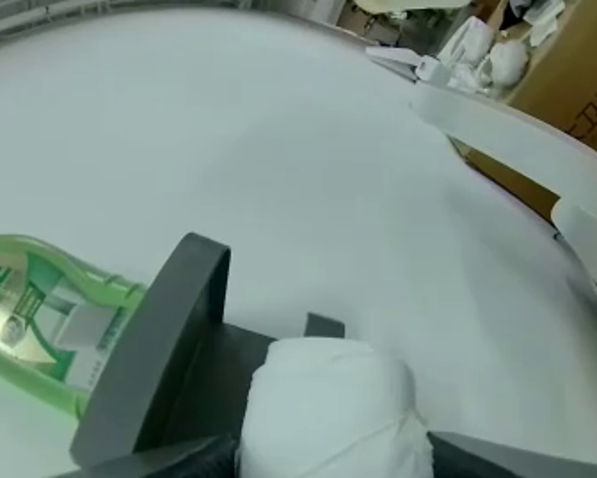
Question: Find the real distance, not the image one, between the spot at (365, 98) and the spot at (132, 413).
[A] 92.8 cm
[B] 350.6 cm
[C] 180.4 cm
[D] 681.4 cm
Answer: A

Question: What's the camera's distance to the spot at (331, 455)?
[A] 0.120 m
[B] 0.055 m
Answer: B

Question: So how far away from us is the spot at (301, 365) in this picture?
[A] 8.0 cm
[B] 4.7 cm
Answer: A

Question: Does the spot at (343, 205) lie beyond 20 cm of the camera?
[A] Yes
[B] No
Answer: A

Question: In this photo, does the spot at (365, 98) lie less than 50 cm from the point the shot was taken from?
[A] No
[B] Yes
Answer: A

